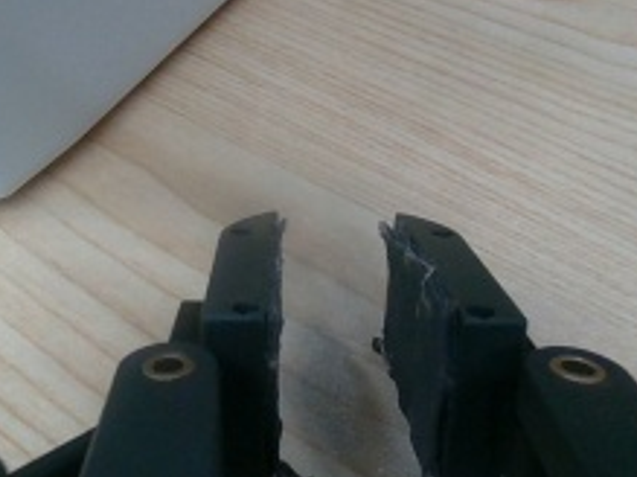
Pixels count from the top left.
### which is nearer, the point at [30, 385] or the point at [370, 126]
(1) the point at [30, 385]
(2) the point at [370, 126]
(1)

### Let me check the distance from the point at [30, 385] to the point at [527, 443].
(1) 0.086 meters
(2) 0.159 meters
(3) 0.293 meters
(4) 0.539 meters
(1)

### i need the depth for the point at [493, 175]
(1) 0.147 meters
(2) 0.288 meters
(1)

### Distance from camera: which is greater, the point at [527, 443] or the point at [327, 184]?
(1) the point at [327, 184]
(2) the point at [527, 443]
(1)

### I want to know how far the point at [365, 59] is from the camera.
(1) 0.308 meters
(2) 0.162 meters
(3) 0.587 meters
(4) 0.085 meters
(2)

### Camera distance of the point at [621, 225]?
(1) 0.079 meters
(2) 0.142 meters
(2)

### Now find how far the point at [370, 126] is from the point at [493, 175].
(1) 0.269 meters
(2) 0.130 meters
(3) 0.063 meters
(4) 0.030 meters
(4)

